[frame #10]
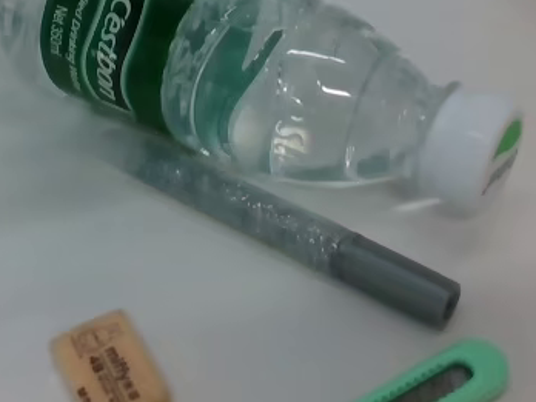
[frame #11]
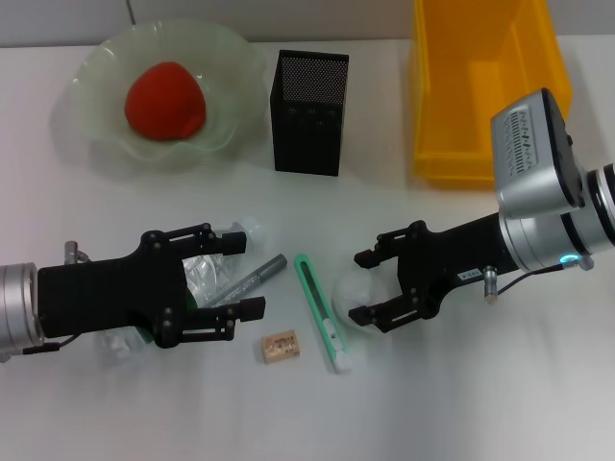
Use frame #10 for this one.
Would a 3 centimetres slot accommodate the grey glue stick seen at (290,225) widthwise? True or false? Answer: True
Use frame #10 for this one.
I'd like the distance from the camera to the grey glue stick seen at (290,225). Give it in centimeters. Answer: Around 27.2 centimetres
